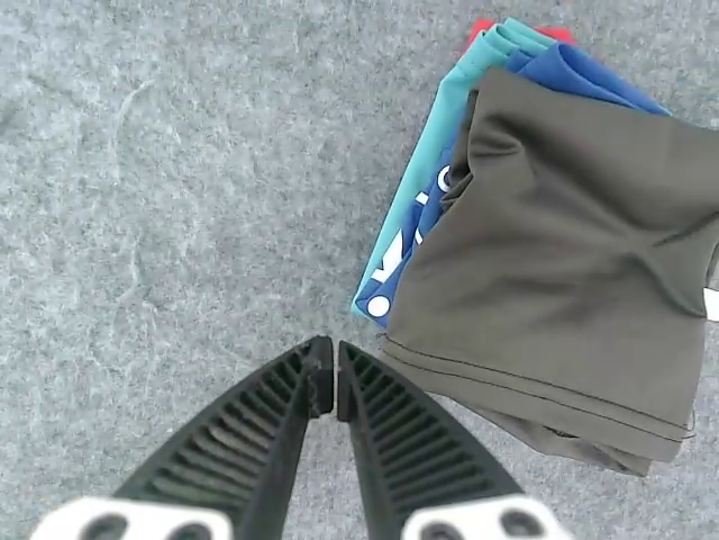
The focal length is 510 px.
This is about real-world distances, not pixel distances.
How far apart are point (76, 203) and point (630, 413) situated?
0.281 meters

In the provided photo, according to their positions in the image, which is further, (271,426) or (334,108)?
(334,108)

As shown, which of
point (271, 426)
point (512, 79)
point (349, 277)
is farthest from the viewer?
point (349, 277)

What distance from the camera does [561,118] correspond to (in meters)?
0.218

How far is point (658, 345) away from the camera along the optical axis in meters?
0.234

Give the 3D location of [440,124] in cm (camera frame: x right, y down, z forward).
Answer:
(4.3, -7.1, 25.8)

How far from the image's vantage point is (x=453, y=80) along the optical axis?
0.250m

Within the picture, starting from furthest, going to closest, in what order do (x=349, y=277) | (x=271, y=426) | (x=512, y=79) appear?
(x=349, y=277) → (x=512, y=79) → (x=271, y=426)

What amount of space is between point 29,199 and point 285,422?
0.725 feet

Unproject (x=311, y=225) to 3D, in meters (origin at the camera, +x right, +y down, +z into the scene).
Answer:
(-0.023, -0.022, 0.275)

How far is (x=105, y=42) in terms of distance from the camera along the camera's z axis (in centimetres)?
25.6

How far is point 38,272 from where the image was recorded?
0.256m

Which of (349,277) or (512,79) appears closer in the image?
(512,79)

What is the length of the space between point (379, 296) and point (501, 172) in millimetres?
84

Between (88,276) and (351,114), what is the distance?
0.159 metres

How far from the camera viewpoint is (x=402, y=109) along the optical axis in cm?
27.8

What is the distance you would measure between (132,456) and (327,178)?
0.589 ft

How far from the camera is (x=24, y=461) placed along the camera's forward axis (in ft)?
0.859

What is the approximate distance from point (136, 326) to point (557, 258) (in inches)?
8.28

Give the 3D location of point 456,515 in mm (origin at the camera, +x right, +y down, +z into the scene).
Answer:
(15, 36, 75)

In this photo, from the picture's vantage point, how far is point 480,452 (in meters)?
0.090

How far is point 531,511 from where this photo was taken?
0.243 ft
